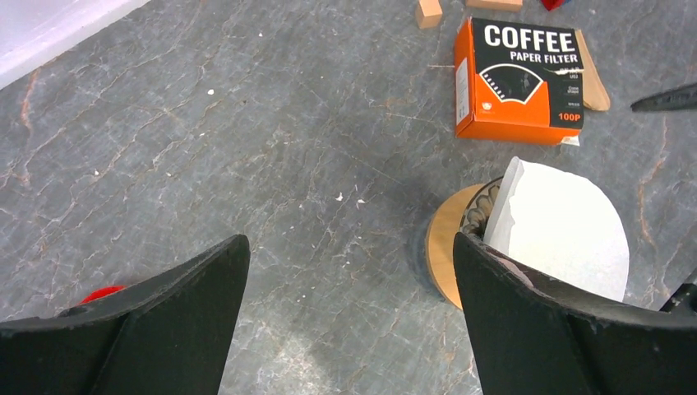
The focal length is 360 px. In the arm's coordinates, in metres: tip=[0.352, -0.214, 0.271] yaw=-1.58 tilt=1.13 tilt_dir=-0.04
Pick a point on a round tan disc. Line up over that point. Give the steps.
Round tan disc: pixel (444, 226)
Going straight down, the gripper lands at: (337, 270)
Error right in the image: about 0.091 m
Error up in the image: about 0.032 m
Image right, in the arm's axes = (cos(yaw), sin(yaw)) = (cos(-1.58), sin(-1.58)) = (-0.009, -1.000)
Image up, in the arm's axes = (-sin(yaw), cos(yaw)) = (1.000, -0.009)
Move = error right * image right + error up * image up = 0.091 * (-0.009, -1.000) + 0.032 * (1.000, -0.009) = (0.031, -0.091) m
New position = tip + move = (0.352, -0.214) + (0.031, -0.091) = (0.383, -0.305) m
Length of the move = sqrt(0.031^2 + (-0.091)^2) = 0.096 m
Lined up before the move (within 0.02 m)? 0.096 >= 0.02, so no
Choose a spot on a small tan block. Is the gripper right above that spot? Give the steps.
Small tan block: pixel (429, 18)
Going straight down, the gripper lands at: (337, 270)
Error right in the image: about 0.117 m
Error up in the image: about 0.314 m
Image right, in the arm's axes = (cos(yaw), sin(yaw)) = (cos(-1.58), sin(-1.58)) = (-0.009, -1.000)
Image up, in the arm's axes = (-sin(yaw), cos(yaw)) = (1.000, -0.009)
Move = error right * image right + error up * image up = 0.117 * (-0.009, -1.000) + 0.314 * (1.000, -0.009) = (0.313, -0.120) m
New position = tip + move = (0.352, -0.214) + (0.313, -0.120) = (0.665, -0.334) m
Length of the move = sqrt(0.313^2 + (-0.120)^2) = 0.335 m
Lined up (within 0.02 m)? 0.335 >= 0.02, so no
